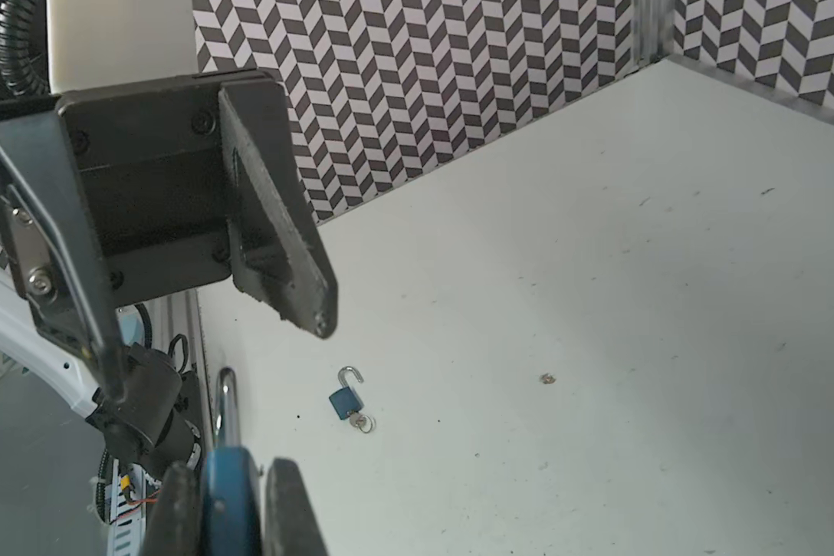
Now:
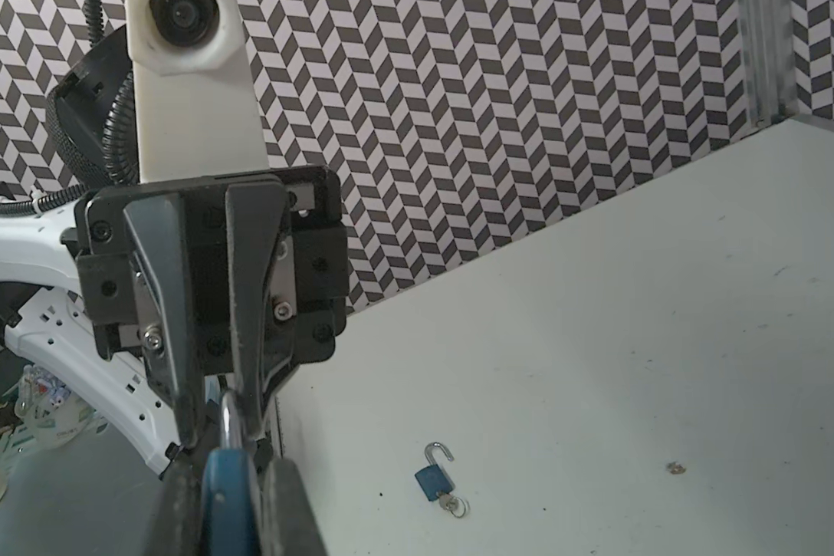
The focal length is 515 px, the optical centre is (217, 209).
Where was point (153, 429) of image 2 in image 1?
[78, 377]
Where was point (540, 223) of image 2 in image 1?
[449, 155]
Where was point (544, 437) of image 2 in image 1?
[444, 360]
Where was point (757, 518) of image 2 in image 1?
[613, 423]
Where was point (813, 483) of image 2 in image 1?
[658, 391]
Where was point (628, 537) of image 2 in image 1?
[509, 445]
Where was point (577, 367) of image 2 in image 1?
[475, 295]
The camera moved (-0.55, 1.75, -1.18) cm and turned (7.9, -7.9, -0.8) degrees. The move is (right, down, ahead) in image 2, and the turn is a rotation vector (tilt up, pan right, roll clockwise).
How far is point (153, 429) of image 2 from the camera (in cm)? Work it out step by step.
Match in image 1: (78, 377)
Lens distortion: small, but non-square pixels can throw off triangulation
Depth by eye ≈ 46.8 cm
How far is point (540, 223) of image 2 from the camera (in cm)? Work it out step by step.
Match in image 1: (449, 155)
Lens distortion: small
Corrected for the turn = (449, 155) rotated by (-7.9, 7.9, 0.8) degrees = (540, 229)
Shift in y = 229 − 223 = 6 px, too small to triangulate
Depth by eye ≈ 73.3 cm
